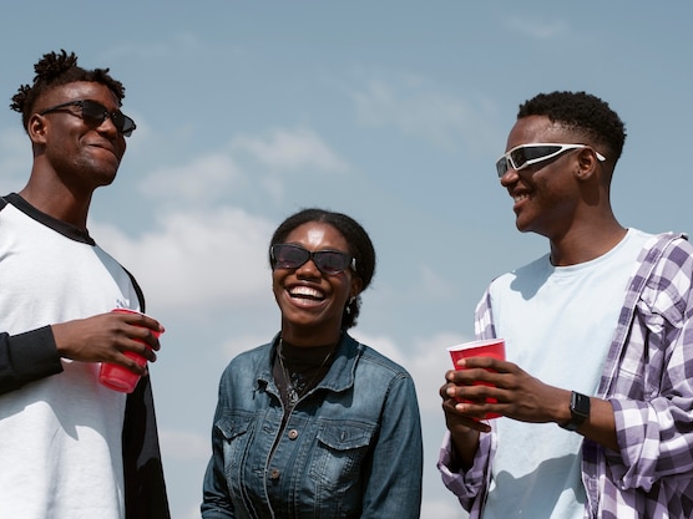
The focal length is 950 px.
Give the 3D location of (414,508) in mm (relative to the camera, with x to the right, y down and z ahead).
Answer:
(338, 1240, 4724)

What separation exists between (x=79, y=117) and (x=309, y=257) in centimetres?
139

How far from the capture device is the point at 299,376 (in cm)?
501

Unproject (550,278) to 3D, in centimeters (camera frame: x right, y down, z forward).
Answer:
(105, 10, 488)

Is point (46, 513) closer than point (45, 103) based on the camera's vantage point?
Yes

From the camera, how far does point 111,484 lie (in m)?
4.45

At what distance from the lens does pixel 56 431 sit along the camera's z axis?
431 cm

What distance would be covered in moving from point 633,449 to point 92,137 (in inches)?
120

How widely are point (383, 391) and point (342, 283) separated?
610 mm

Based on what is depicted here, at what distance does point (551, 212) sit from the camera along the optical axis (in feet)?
15.8

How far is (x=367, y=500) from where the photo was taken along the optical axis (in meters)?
4.66

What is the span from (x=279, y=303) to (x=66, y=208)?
1.18 metres

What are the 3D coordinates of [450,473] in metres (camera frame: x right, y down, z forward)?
(0.52, 1.06, 4.71)

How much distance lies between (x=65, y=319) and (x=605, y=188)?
9.07 feet

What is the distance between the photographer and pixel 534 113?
5.11 m

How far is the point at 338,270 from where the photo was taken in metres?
4.99

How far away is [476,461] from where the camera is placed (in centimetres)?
469

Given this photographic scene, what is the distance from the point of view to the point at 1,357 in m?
4.13

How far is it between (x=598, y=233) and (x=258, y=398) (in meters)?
1.96

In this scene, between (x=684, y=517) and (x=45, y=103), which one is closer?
(x=684, y=517)
